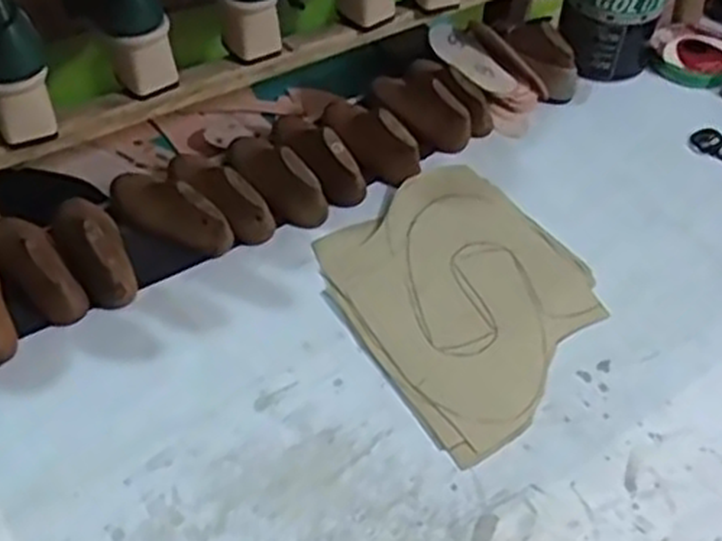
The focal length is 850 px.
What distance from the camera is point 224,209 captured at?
780 mm

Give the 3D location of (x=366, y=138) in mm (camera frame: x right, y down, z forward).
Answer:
(6, -130, 840)

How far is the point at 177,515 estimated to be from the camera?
62.6 cm

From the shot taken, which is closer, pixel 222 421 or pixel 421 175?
pixel 222 421

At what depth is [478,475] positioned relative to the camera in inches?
25.90

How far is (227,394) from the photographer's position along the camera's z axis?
2.284ft

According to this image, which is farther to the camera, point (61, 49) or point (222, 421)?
point (61, 49)

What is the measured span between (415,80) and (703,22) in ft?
1.342

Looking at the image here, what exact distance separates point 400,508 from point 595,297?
0.883ft

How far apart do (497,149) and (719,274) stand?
254mm

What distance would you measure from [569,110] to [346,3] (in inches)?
10.74

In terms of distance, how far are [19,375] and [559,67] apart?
62.9 centimetres

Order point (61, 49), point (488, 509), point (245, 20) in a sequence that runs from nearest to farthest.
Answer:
point (488, 509)
point (245, 20)
point (61, 49)

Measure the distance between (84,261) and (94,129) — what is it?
118 mm

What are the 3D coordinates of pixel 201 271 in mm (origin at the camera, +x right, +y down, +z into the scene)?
(-146, 1, 781)

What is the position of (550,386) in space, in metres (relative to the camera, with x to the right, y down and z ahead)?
(0.157, 0.096, 0.706)

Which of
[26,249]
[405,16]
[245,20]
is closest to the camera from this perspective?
[26,249]

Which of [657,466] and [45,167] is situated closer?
[657,466]

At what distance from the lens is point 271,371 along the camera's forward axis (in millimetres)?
712

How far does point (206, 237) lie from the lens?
77.2 centimetres

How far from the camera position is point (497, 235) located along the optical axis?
0.801 metres

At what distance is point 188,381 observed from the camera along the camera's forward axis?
700 millimetres

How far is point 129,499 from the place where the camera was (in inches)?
24.84
